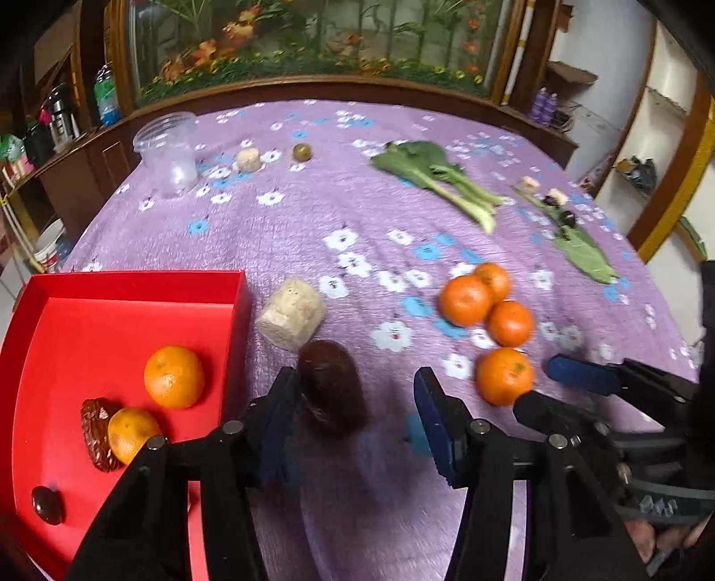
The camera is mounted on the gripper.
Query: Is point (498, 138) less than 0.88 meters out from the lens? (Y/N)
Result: Y
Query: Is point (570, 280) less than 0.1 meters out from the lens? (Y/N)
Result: N
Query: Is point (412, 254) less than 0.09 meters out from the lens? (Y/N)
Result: N
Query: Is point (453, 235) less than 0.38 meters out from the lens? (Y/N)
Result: Y
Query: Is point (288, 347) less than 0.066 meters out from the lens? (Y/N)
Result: N
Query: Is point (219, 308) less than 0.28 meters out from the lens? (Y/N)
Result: Y
